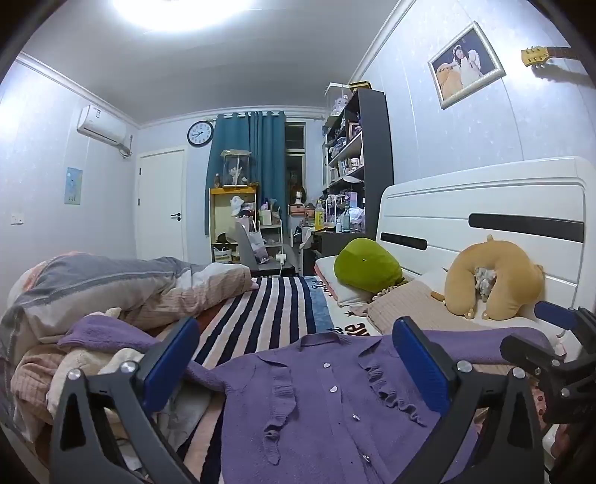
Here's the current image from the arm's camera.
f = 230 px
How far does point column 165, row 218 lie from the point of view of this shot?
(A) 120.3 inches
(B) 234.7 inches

A

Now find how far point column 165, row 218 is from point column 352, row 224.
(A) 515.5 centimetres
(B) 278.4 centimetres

B

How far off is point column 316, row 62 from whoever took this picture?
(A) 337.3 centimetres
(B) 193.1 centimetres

B

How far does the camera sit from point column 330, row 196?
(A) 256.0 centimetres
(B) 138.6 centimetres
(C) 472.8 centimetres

A

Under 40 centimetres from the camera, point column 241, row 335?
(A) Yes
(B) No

B

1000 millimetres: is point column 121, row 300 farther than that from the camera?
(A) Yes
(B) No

B

